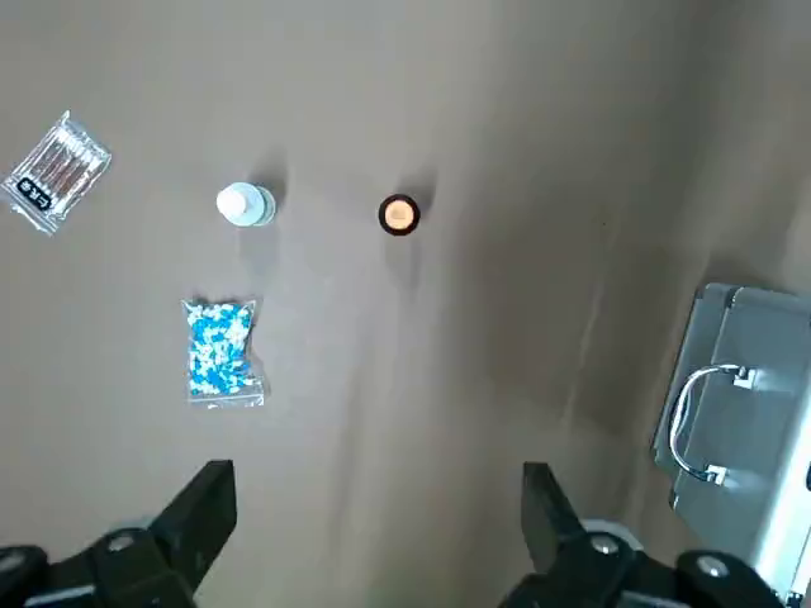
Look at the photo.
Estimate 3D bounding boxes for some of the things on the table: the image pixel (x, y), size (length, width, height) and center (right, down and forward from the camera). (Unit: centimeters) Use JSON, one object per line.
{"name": "white bottle", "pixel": [242, 204], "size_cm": [4.1, 3.9, 9.9], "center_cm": [-16.8, -10.8, 54.0]}

